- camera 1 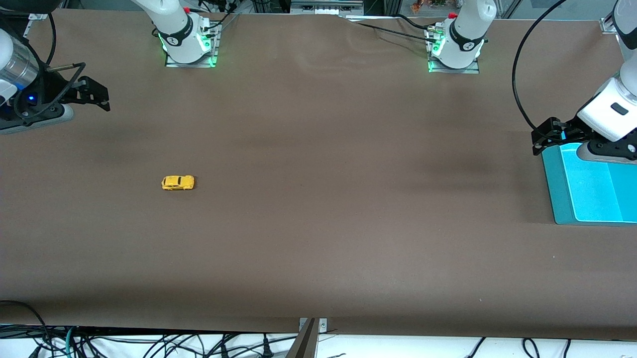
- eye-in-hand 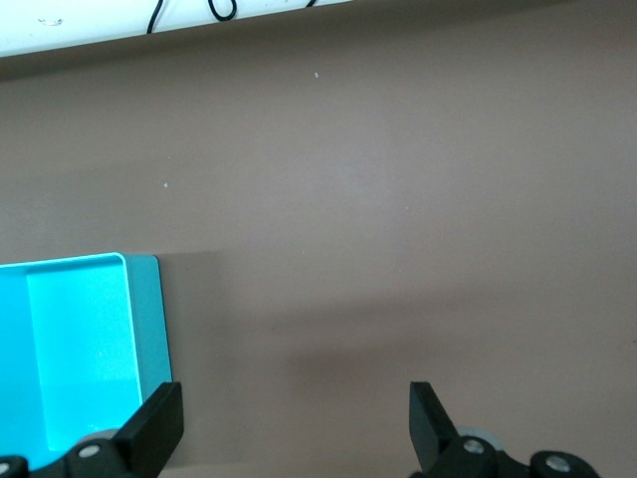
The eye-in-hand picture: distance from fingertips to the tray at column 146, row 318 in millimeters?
448 millimetres.
